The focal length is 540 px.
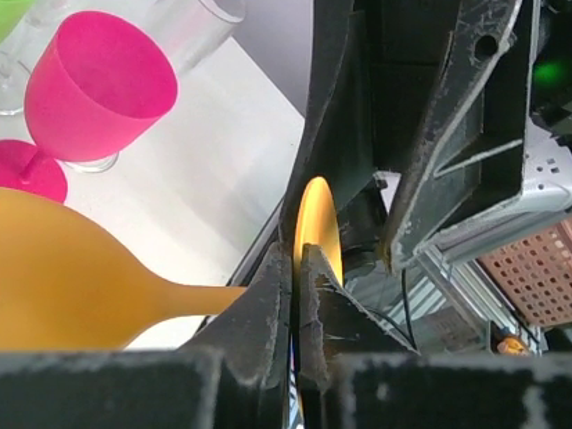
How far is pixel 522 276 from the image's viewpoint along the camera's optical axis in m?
0.938

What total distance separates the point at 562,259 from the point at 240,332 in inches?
36.48

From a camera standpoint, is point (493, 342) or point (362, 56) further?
point (493, 342)

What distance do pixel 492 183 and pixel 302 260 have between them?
111 mm

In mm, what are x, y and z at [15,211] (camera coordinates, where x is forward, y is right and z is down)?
(171, -85, -1)

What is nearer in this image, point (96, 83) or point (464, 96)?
point (464, 96)

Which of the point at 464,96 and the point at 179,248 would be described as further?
the point at 179,248

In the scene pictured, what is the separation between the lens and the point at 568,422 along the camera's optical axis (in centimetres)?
3.2

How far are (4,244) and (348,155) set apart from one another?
0.409 ft

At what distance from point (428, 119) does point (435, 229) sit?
3.9 cm

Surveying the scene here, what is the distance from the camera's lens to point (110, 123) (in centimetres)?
33.3

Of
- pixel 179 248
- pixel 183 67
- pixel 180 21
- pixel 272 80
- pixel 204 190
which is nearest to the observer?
pixel 180 21

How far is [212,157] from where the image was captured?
2.027 feet

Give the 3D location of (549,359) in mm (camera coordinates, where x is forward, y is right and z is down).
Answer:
(34, 17, 9)

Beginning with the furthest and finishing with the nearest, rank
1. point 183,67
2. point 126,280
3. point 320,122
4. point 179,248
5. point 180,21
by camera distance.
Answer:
1. point 179,248
2. point 183,67
3. point 180,21
4. point 320,122
5. point 126,280

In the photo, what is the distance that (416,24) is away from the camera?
0.209m

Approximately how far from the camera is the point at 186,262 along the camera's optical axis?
526 millimetres

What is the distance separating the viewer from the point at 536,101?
303 millimetres

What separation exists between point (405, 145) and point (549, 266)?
789 millimetres

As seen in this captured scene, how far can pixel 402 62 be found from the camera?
21.8 cm

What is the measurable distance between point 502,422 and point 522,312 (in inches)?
41.56

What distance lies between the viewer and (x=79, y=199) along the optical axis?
47.7cm

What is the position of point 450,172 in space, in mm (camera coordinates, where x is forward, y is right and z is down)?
(186, 58, -15)
